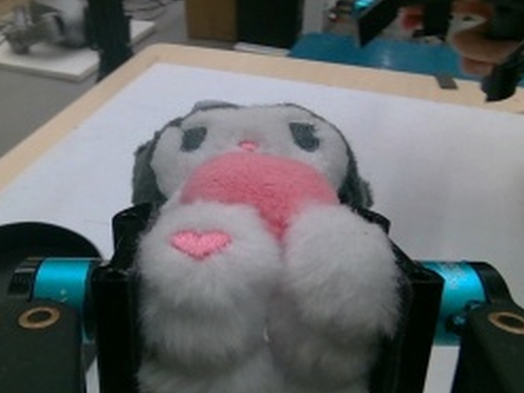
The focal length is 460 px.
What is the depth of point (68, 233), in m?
0.365
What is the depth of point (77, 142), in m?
0.517
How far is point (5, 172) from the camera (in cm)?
51.2
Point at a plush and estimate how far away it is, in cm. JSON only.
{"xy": [271, 275], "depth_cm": 6.6}
